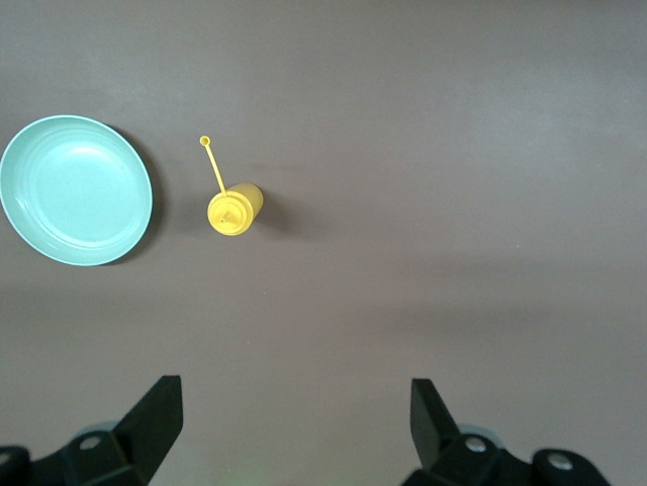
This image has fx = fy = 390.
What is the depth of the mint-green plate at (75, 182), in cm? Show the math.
Physical size ≈ 19.6 cm
Opposite edges: (25, 240), (124, 140)
Size in the image = √((124 - 25)² + (240 - 140)²) = 141 px
Distance from the camera = focal length × physical size / size in the image = 390 × 19.6 / 141 = 54.2 cm
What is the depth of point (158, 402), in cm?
12.8
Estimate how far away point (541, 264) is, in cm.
58.2
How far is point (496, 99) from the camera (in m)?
0.530
